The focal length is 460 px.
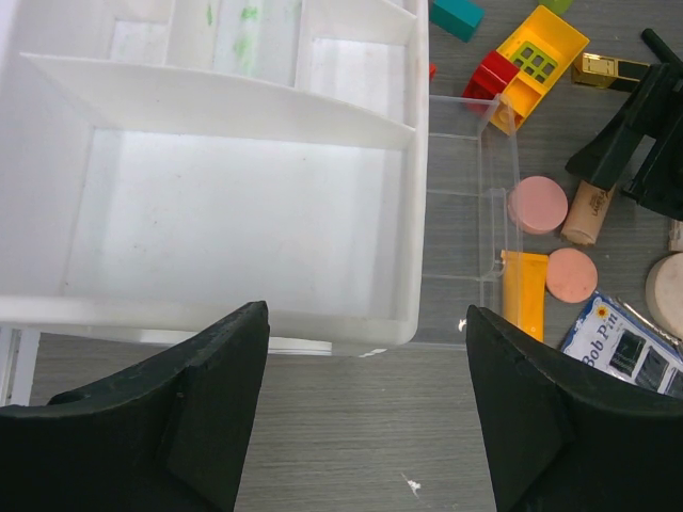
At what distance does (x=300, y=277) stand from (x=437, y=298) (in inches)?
9.20

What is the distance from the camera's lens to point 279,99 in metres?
0.20

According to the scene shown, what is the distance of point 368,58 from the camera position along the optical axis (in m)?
0.24

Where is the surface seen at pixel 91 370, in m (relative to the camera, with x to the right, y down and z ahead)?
(-0.211, 0.097, 0.402)

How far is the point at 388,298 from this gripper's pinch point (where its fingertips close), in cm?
6.3

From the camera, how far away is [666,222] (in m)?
0.44

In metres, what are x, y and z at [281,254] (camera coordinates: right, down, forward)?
(-0.027, -0.001, 0.216)

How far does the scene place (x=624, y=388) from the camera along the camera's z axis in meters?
0.08

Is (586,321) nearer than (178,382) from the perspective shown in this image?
No

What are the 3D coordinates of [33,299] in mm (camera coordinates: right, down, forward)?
(-98, 14, 153)

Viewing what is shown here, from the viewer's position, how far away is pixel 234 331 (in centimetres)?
11.6

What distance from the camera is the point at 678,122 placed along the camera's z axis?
32.2 cm

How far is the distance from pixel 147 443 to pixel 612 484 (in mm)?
67

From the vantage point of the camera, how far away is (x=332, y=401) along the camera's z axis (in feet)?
1.31

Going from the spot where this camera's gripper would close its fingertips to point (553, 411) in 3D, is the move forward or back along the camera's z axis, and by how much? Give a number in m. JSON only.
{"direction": "back", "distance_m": 0.073}

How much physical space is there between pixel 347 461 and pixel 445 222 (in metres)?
0.23

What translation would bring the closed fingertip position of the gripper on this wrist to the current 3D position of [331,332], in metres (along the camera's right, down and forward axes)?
(-0.012, 0.010, 0.023)

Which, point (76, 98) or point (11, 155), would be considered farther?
point (76, 98)

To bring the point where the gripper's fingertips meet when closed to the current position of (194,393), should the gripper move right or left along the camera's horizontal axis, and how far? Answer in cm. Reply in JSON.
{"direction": "left", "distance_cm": 3.6}

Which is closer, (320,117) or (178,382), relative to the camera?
(178,382)

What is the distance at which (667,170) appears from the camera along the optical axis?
336 millimetres

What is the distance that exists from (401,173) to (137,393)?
0.17 metres

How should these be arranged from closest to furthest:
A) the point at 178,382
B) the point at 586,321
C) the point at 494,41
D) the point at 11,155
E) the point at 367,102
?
the point at 178,382 < the point at 11,155 < the point at 367,102 < the point at 586,321 < the point at 494,41

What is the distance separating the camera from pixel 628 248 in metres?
0.43

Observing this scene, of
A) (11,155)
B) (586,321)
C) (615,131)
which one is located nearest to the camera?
(11,155)

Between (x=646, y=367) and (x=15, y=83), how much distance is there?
1.616ft

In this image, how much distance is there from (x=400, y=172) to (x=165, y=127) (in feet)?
0.37
